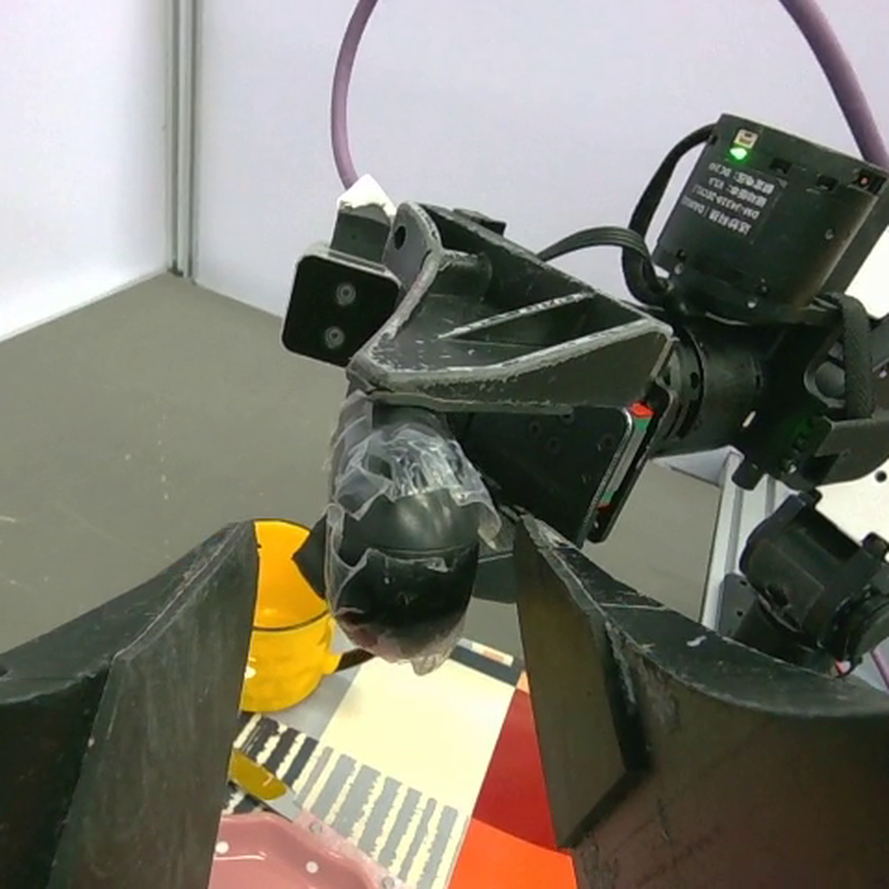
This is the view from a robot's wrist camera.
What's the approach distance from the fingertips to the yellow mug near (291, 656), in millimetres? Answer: 90 mm
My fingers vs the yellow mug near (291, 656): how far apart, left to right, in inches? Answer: 2.0 in left
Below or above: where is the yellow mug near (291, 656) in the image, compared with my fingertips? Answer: below
